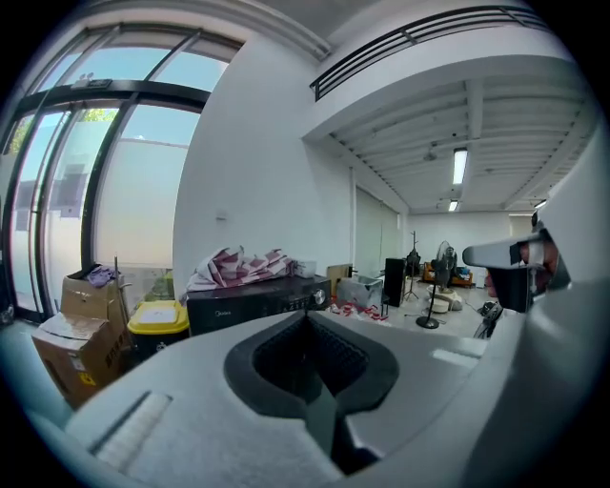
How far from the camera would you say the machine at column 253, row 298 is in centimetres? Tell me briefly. Its depth is about 44 cm.
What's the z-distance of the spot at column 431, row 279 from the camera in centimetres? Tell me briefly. Around 347 cm.
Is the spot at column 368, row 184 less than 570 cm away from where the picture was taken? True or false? True
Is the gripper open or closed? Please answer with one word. Open
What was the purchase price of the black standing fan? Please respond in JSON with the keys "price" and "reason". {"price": null, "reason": "The purchase price of the fan cannot be determined from the photo."}
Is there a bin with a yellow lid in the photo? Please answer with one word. Yes
